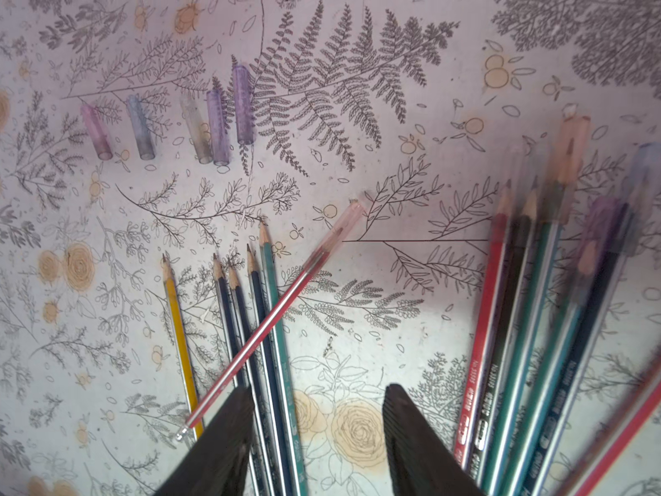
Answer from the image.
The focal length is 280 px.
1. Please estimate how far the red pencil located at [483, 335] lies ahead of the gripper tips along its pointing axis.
1.9 inches
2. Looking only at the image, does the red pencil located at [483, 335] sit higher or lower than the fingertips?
higher
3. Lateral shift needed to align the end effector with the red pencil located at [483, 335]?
3.4 inches to the right
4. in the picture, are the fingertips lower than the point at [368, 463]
no
